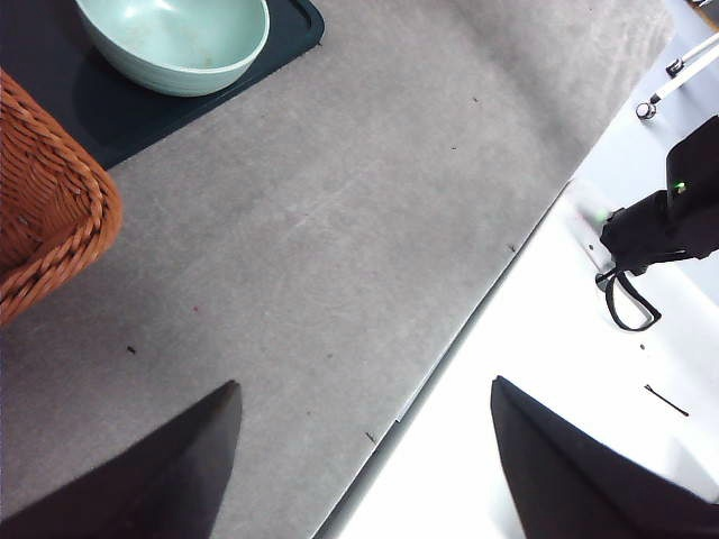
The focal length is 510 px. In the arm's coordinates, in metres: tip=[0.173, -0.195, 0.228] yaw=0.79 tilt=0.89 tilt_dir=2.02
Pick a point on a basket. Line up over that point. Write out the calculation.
Basket: at (45, 213)
Going straight down, the gripper lands at: (235, 473)
Offset right in the image ≈ -0.121 m
Offset up in the image ≈ 0.125 m
Image right, in the arm's axes = (cos(yaw), sin(yaw)) = (cos(0.79), sin(0.79)) = (0.704, 0.710)
Image up, in the arm's axes = (-sin(yaw), cos(yaw)) = (-0.710, 0.704)
Move = offset right · image right + offset up · image up = -0.121 · (0.704, 0.710) + 0.125 · (-0.710, 0.704) = (-0.174, 0.002) m
Target = tip + move = (0.173, -0.195) + (-0.174, 0.002) = (-0.001, -0.193) m
Distance to move = √((-0.174)² + 0.002²) = 0.174 m
Lined up already (within 0.02 m)? 0.174 ≥ 0.02, so no
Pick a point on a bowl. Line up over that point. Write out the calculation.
Bowl: at (174, 39)
Going straight down, the gripper lands at: (235, 473)
Offset right in the image ≈ -0.080 m
Offset up in the image ≈ 0.295 m
Image right, in the arm's axes = (cos(yaw), sin(yaw)) = (cos(0.79), sin(0.79)) = (0.704, 0.710)
Image up, in the arm's axes = (-sin(yaw), cos(yaw)) = (-0.710, 0.704)
Move = offset right · image right + offset up · image up = -0.080 · (0.704, 0.710) + 0.295 · (-0.710, 0.704) = (-0.266, 0.151) m
Target = tip + move = (0.173, -0.195) + (-0.266, 0.151) = (-0.093, -0.044) m
Distance to move = √((-0.266)² + 0.151²) = 0.306 m
Lined up already (within 0.02 m)? 0.306 ≥ 0.02, so no
